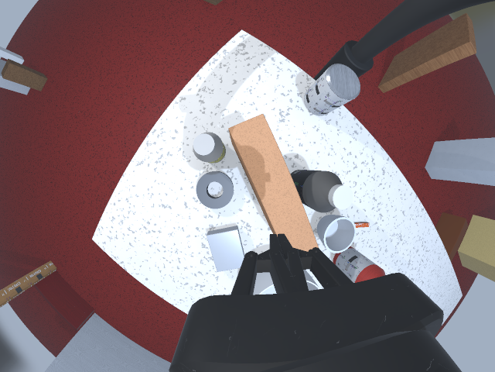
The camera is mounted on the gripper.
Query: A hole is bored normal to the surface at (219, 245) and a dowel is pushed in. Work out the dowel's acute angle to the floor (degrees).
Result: 90 degrees
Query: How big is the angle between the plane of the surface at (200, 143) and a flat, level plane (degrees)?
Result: 0 degrees
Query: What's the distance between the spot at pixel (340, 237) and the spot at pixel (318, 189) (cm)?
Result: 20.1 centimetres
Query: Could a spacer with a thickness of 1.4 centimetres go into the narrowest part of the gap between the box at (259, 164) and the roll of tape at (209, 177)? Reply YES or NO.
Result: YES
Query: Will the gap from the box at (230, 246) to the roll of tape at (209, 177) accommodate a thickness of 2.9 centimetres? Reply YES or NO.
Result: YES
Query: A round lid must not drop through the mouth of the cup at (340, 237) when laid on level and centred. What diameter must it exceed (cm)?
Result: 6.7 centimetres
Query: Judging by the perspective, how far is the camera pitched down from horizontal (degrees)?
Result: 84 degrees
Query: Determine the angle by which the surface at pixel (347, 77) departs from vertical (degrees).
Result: 90 degrees
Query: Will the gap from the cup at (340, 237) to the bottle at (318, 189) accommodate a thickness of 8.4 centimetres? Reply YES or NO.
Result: NO
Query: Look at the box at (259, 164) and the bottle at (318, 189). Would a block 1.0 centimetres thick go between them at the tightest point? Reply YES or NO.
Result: YES
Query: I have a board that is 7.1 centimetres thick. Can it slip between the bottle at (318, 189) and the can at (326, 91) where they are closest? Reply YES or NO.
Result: YES
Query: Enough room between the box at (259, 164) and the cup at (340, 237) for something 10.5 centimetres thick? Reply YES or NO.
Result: NO
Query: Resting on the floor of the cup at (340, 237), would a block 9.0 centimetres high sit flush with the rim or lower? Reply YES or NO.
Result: NO
